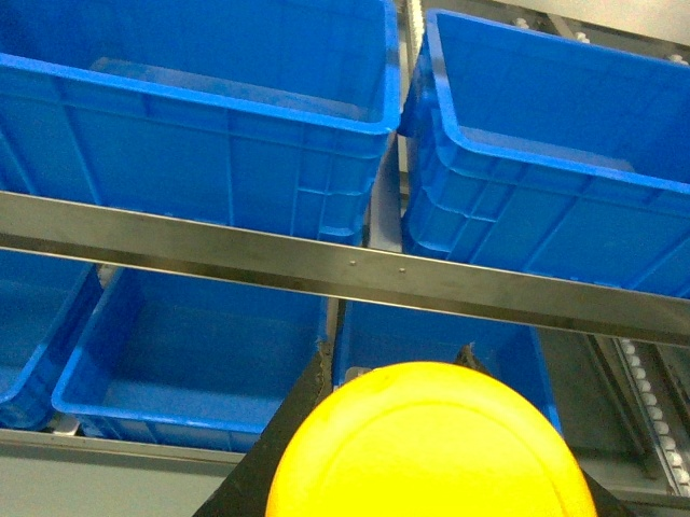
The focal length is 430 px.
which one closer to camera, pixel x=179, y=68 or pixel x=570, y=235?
pixel x=570, y=235
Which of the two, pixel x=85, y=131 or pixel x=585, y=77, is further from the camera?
pixel x=585, y=77
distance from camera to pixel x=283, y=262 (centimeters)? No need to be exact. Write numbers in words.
forty-seven centimetres
